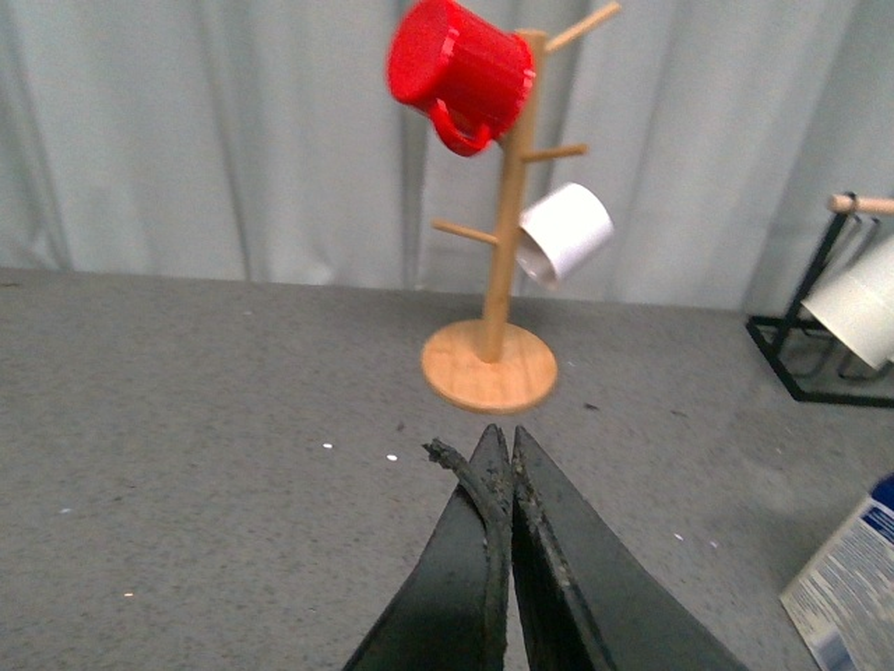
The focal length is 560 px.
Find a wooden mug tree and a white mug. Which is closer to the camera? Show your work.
Wooden mug tree: pixel (485, 364), depth ≈ 52.4 cm
White mug: pixel (566, 224), depth ≈ 44.9 cm
Compare the depths: 44.9 < 52.4
Closer: white mug
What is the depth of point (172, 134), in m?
0.545
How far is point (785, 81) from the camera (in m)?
0.512
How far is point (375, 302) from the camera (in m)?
0.619
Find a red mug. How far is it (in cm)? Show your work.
Pixel: (464, 70)
Edges: (393, 43), (519, 112)
Apparent size = √((519 - 393)² + (112 - 43)²) = 144 px
True size ≈ 9.1 cm
Depth = focal length · true size / apparent size = 560 · 9.1 / 144 = 35.4 cm
